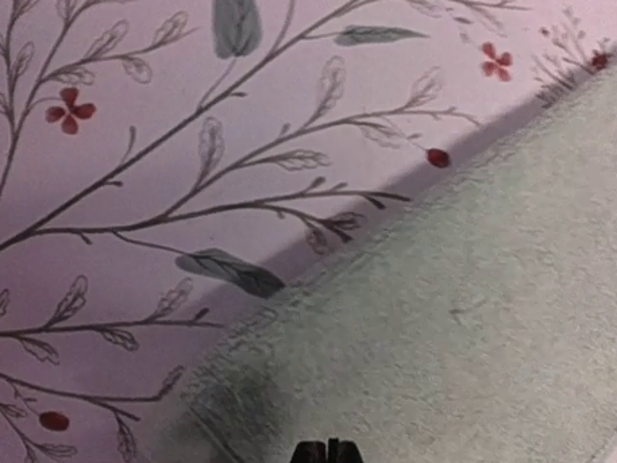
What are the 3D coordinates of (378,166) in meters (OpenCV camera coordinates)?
(0.019, -0.018, 0.124)

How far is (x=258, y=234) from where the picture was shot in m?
0.115

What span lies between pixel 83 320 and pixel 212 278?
35 mm

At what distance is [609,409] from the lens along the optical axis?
0.481ft

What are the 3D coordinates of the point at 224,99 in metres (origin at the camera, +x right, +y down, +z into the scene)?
(-0.022, -0.034, 0.113)

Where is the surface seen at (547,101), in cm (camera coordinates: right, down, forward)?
(8.3, -4.5, 14.1)

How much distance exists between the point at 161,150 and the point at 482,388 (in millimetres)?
115

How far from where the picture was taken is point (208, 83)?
0.368 ft

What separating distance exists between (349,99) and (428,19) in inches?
1.57

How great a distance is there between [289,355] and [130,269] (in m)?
0.046

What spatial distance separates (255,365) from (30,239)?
0.066 metres

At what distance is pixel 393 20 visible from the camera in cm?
12.6

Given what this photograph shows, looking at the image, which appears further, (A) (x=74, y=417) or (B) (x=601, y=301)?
(B) (x=601, y=301)

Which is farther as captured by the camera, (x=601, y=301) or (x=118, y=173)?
(x=601, y=301)

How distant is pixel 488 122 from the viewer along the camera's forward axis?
5.26 inches

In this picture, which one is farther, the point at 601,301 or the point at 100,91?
the point at 601,301

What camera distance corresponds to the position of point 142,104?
4.25 inches

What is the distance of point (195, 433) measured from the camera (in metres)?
0.110

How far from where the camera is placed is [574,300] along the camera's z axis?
139 mm

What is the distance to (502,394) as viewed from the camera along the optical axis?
5.18 inches

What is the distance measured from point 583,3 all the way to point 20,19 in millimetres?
200
